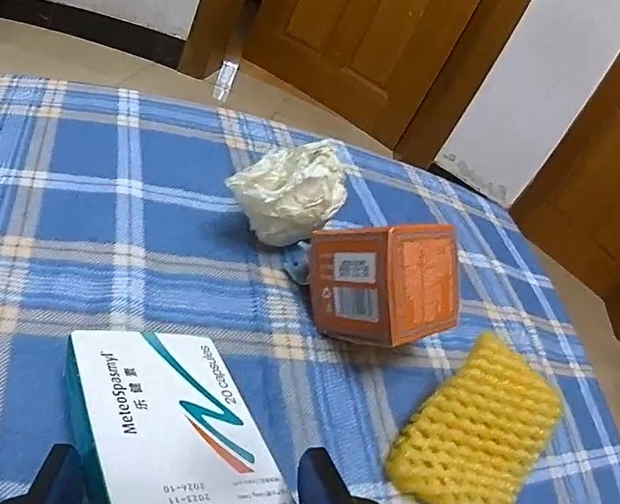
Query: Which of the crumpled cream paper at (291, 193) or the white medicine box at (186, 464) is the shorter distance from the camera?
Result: the white medicine box
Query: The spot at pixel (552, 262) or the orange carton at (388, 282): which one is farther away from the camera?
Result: the spot at pixel (552, 262)
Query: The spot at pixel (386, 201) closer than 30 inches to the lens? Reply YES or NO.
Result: YES
